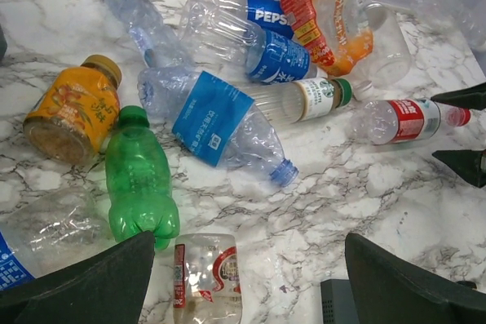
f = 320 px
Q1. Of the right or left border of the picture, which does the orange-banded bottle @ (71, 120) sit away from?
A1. right

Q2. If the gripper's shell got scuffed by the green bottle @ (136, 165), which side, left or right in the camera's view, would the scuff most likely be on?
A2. left

